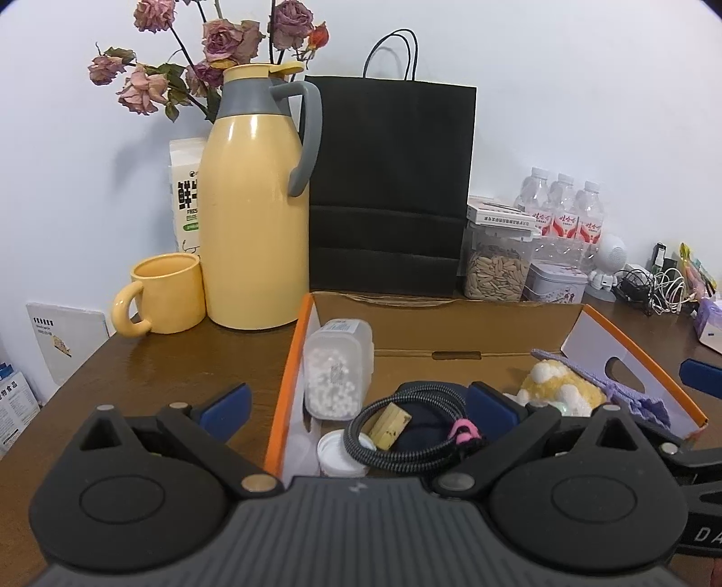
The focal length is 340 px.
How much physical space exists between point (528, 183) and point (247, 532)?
2.140ft

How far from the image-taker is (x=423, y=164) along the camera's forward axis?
1.480 feet

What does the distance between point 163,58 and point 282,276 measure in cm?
55.2

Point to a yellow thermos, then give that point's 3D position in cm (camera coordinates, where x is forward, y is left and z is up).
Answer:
(253, 208), at (33.9, 11.4, 10.0)

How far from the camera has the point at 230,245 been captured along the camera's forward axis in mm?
352

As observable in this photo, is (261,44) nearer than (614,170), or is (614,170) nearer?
(261,44)

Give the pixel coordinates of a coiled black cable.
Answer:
(406, 434)

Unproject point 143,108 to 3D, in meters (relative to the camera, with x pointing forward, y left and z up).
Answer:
(0.315, 0.278, 0.249)

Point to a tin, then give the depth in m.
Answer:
(557, 282), 0.490 m

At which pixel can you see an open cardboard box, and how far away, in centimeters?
(451,328), 35.3 centimeters

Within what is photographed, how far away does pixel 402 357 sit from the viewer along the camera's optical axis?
0.36 metres

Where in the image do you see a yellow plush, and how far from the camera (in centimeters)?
[560, 391], 20.3 centimeters

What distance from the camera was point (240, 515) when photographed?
0.05 meters

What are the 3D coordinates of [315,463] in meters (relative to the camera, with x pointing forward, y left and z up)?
(0.211, 0.030, -0.110)

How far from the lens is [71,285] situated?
0.67 meters

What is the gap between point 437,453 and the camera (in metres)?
0.18

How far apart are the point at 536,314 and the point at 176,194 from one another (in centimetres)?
48.8

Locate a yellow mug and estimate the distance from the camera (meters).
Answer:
[165, 294], 0.350 meters

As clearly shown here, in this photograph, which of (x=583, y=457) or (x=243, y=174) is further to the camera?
(x=243, y=174)

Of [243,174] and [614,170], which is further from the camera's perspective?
[614,170]

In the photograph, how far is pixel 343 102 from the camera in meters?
0.43

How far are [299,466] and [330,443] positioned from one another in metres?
0.04

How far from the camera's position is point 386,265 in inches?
20.03
